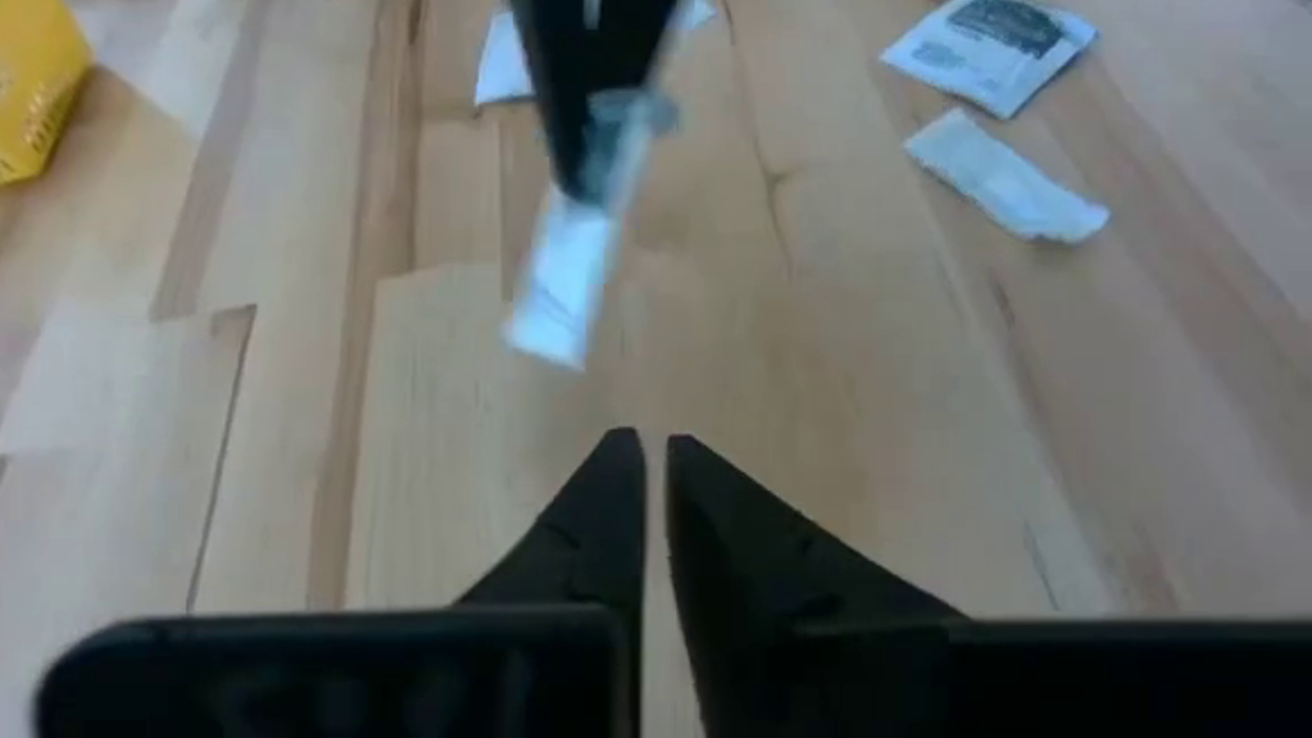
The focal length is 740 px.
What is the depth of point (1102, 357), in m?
0.184
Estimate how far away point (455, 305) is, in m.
0.234
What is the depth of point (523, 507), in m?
0.193
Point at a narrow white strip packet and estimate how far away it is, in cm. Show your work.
Position in the image: (965, 157)
Edge pixels: (925, 130), (1083, 237)
Apparent size = sqrt((1083 - 925)^2 + (237 - 130)^2) = 191 px
True size ≈ 5.8 cm
Distance = focal length * true size / apparent size = 740 * 5.8 / 191 = 22.5 cm
